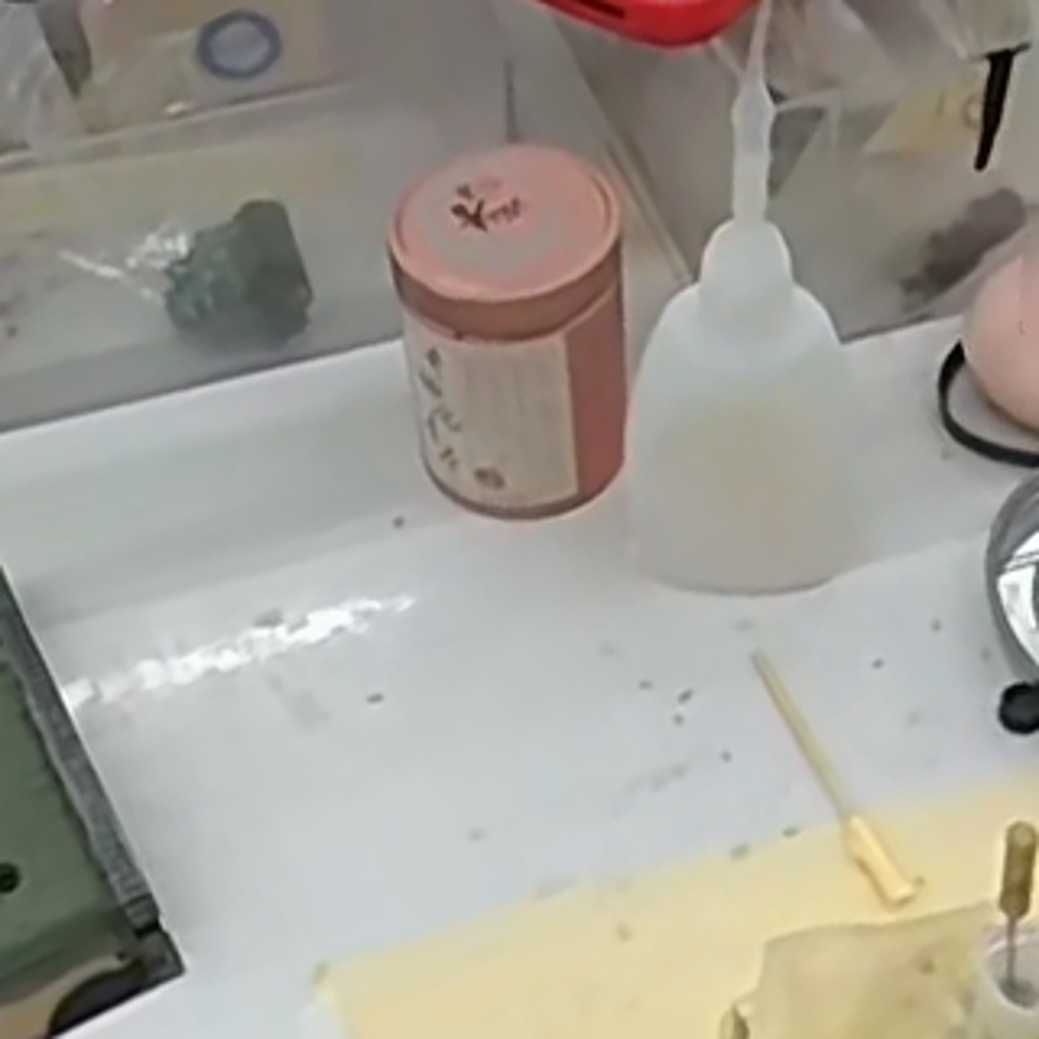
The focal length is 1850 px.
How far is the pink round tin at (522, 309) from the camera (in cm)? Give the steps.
Opposite edges: (501, 145), (515, 519)
True span ≈ 7.6 cm
Span in the image = √((515 − 501)² + (519 − 145)²) = 374 px
Distance = focal length × true span / span in the image = 1850 × 7.6 / 374 = 37.6 cm
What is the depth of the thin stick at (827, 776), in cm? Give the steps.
Opposite edges: (751, 660), (909, 900)
True span ≈ 5.3 cm
Span in the image = √((909 − 751)² + (900 − 660)²) = 287 px
Distance = focal length × true span / span in the image = 1850 × 5.3 / 287 = 34.2 cm
